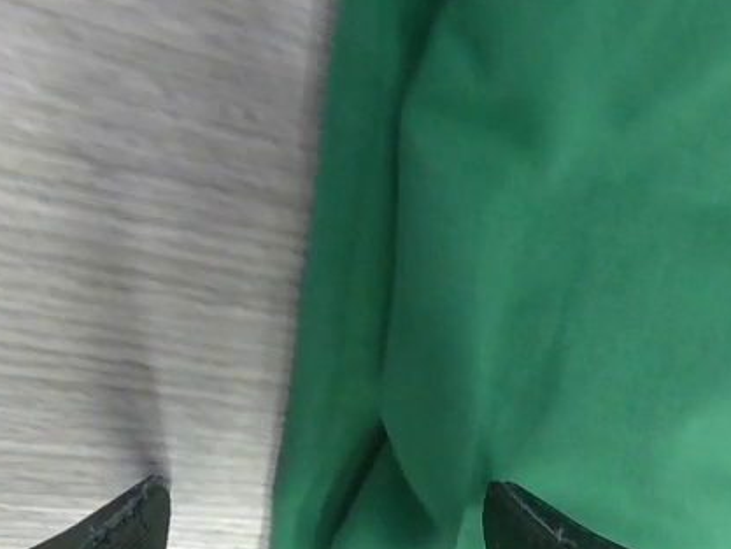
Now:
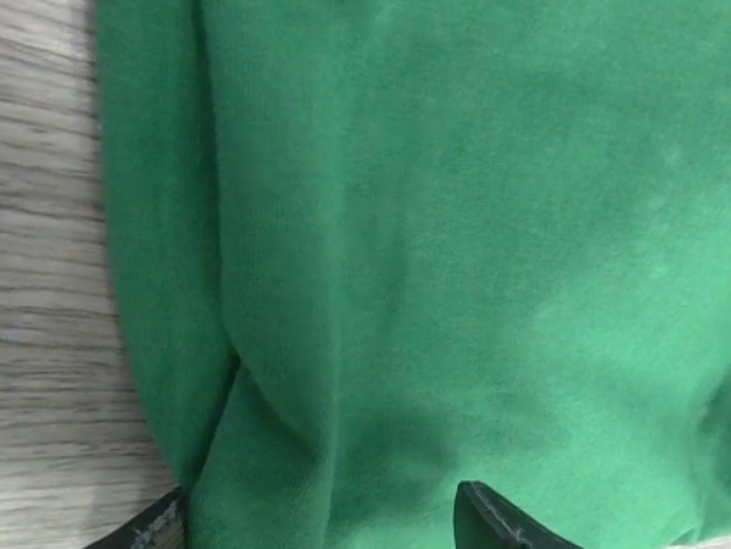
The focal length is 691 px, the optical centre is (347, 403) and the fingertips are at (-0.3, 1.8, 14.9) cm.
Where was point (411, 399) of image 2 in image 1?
[551, 489]
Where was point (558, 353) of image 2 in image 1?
[710, 462]
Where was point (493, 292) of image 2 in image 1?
[645, 403]
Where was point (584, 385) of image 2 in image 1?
out of view
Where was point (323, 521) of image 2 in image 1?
out of view
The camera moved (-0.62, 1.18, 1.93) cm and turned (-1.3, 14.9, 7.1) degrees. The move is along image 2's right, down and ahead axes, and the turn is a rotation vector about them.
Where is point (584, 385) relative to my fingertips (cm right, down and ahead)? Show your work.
Match in image 1: out of view, so can't triangulate
Depth ≈ 16.7 cm
Right of the camera = (x − centre x) × depth ÷ focal length = (584 − 347) × 16.7 ÷ 691 = 5.7 cm
Down from the camera = (y − centre y) × depth ÷ focal length = (385 − 403) × 16.7 ÷ 691 = -0.4 cm
Offset = (right, down, depth) − fingertips = (5.7, -0.4, 16.7) − (-0.3, 1.8, 14.9) = (6.0, -2.2, 1.8) cm
Is that point where the fingertips would close? no
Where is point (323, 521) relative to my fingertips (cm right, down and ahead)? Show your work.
Match in image 1: out of view, so can't triangulate
Depth ≈ 13.6 cm
Right of the camera = (x − centre x) × depth ÷ focal length = (323 − 347) × 13.6 ÷ 691 = -0.5 cm
Down from the camera = (y − centre y) × depth ÷ focal length = (521 − 403) × 13.6 ÷ 691 = 2.3 cm
Offset = (right, down, depth) − fingertips = (-0.5, 2.3, 13.6) − (-0.3, 1.8, 14.9) = (-0.2, 0.5, -1.3) cm
Is that point where the fingertips would close? yes
